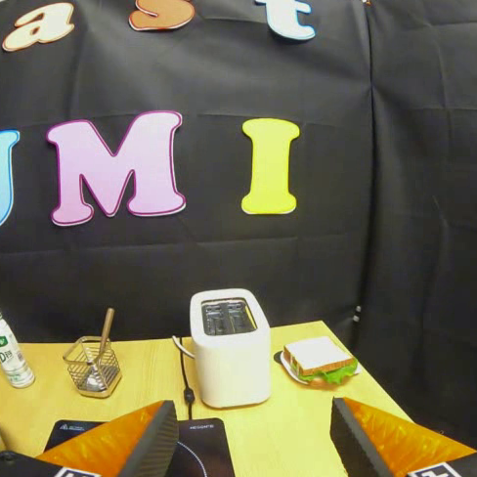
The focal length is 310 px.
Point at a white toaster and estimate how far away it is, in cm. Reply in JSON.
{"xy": [227, 315], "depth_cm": 54.9}
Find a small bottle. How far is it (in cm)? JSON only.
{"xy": [5, 344], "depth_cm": 47.1}
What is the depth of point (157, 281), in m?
0.869
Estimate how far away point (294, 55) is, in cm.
82.3
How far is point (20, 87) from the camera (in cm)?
57.9
